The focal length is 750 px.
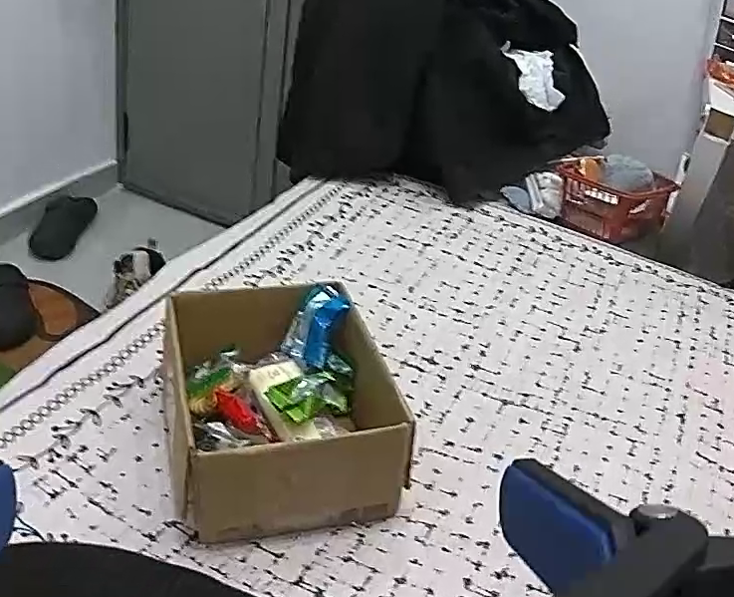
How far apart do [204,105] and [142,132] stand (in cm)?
23.9

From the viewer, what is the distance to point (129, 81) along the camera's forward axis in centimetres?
181.6

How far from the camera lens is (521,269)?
88.3 centimetres

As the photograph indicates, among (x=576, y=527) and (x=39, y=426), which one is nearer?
(x=576, y=527)

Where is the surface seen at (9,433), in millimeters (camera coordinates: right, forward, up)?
(-289, 548, -112)

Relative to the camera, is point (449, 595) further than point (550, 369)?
No

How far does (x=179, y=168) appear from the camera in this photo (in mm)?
1857

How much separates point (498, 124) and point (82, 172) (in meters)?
1.222

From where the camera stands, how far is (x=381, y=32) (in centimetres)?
93.1

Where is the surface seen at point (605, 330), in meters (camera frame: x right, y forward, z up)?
(0.265, 0.792, -0.035)

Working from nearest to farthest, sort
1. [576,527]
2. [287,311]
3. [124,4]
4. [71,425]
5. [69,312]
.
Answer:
[576,527] → [71,425] → [287,311] → [69,312] → [124,4]

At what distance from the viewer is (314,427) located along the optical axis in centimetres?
54.1

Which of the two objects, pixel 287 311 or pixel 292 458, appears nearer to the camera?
pixel 292 458

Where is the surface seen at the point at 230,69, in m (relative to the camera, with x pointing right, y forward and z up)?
(-0.312, 1.666, 0.540)

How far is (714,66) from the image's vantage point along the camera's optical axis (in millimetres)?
1016

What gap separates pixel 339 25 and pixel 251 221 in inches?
12.29

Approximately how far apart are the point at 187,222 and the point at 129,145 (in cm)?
30.0

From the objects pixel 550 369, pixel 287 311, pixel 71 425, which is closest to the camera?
pixel 71 425

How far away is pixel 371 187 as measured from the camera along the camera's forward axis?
1011mm

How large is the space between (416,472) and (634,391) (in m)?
0.259

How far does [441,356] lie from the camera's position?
730mm

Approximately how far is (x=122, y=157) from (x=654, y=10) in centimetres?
141.7

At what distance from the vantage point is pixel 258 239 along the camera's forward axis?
0.868 metres
